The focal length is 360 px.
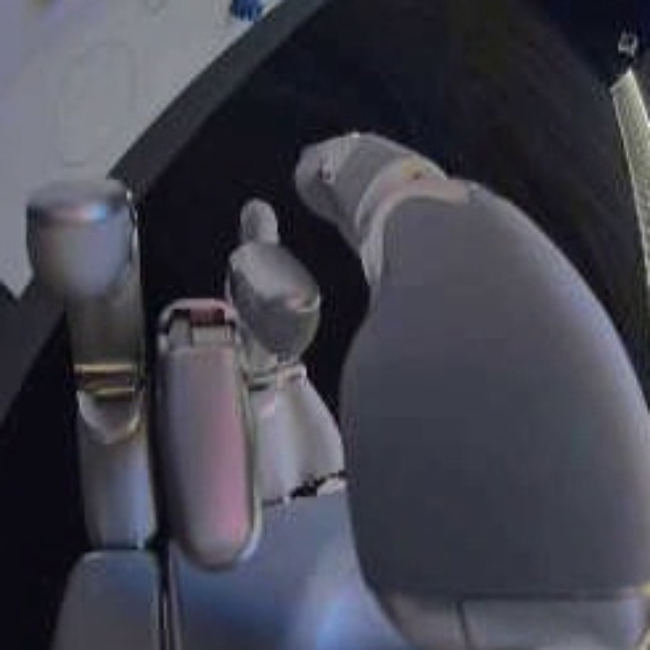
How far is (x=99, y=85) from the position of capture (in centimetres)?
15.8

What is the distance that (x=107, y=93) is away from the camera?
0.553ft

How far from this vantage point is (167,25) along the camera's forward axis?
0.18 meters

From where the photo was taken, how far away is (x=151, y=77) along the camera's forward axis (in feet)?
0.66

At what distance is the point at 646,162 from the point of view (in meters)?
1.28

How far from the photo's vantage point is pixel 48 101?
0.424 feet

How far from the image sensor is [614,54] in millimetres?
1599

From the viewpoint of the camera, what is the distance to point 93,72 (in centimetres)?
14.8

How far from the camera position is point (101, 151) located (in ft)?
0.64

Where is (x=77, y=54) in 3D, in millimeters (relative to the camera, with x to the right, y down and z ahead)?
(-124, -102, 130)
